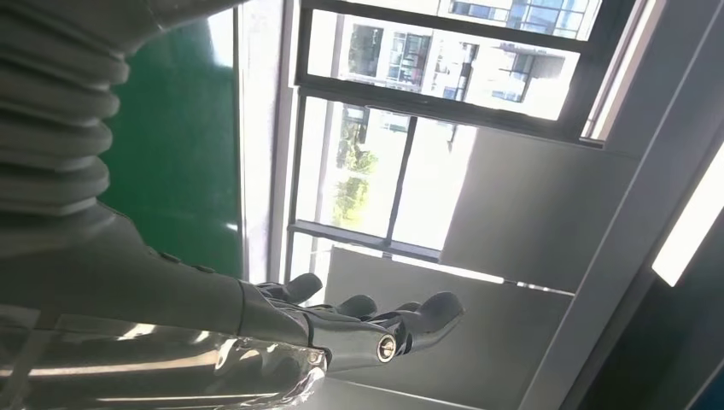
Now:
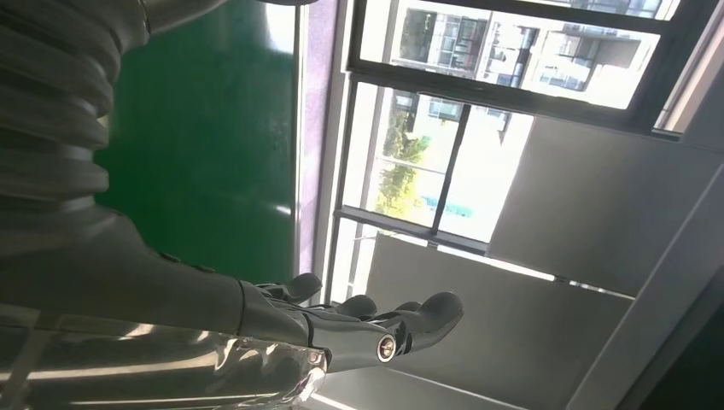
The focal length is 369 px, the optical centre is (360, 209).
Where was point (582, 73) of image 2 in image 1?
[519, 86]
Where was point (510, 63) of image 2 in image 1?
[455, 77]
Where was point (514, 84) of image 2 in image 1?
[459, 96]
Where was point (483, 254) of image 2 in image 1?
[437, 262]
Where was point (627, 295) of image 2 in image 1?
[568, 291]
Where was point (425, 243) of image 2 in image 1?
[380, 254]
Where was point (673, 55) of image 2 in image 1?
[592, 71]
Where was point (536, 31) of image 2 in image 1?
[476, 46]
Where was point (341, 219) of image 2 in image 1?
[296, 234]
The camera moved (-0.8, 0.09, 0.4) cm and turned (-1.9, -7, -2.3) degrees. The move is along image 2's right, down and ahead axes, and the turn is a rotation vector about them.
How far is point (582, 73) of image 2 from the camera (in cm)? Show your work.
Match in image 1: (519, 86)
Lens distortion: small
Without the rotation = (519, 86) rotated by (1.9, 7, 2.3) degrees = (584, 72)
Shift in x = 584 - 582 = 2 px, too small to triangulate
Depth by eye ≈ 234.5 cm
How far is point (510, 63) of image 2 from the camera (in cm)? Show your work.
Match in image 1: (455, 77)
Lens distortion: small
Without the rotation = (455, 77) rotated by (1.9, 7, 2.3) degrees = (512, 62)
Shift in x = 512 - 510 = 2 px, too small to triangulate
Depth by eye ≈ 245.3 cm
